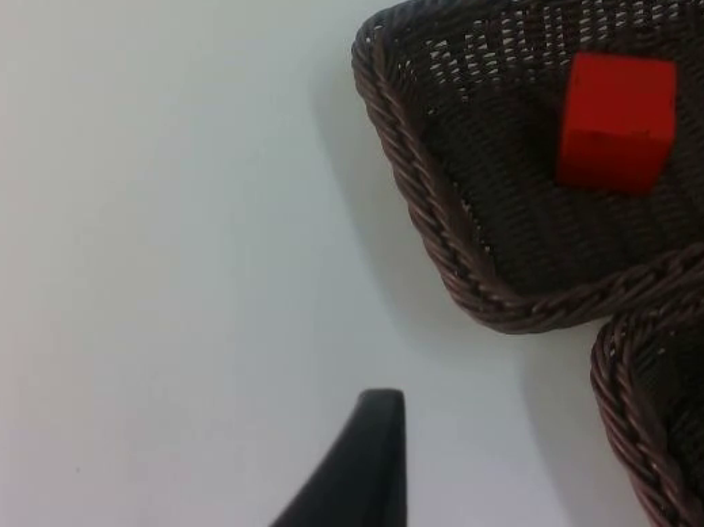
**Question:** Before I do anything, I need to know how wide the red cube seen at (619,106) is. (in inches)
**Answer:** Approximately 2.0 in

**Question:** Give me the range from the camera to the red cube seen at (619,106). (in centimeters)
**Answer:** Approximately 40.1 cm

